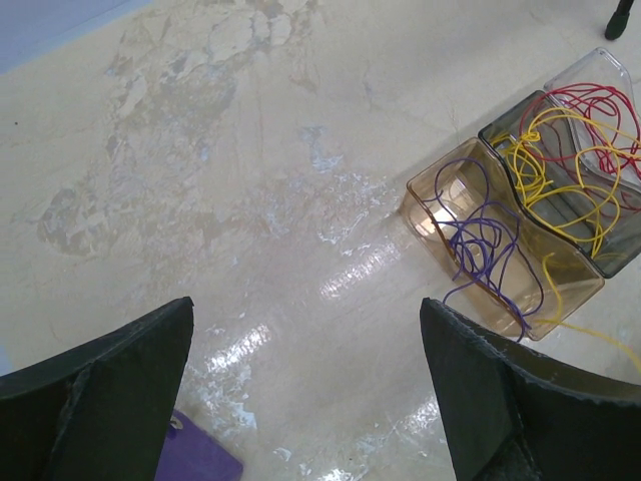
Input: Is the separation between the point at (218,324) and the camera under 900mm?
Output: Yes
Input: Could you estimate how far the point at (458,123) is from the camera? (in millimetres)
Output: The point at (458,123) sits about 415mm away.
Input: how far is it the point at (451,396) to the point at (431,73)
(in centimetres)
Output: Around 40.0cm, point to point.
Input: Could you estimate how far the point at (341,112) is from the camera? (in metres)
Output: It's about 0.417m away.
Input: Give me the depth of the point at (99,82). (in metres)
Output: Close to 0.423m.
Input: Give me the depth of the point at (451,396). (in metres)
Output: Its depth is about 0.115m.
